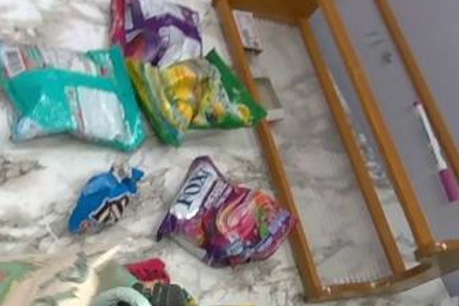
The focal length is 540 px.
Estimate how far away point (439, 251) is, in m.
0.552
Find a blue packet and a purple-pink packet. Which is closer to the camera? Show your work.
Blue packet: at (106, 196), depth ≈ 52.8 cm
Purple-pink packet: at (230, 224), depth ≈ 59.1 cm
Compare the depths: 52.8 < 59.1
Closer to the camera: blue packet
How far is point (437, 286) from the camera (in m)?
0.801
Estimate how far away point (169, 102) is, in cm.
62.3
